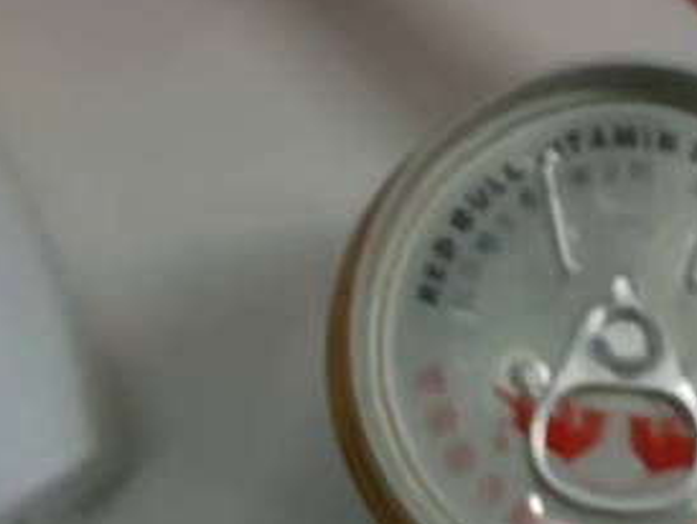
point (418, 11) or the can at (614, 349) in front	The can at (614, 349).
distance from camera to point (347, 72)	9.6 in.
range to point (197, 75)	9.6 in.
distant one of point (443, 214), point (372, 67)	Point (372, 67).
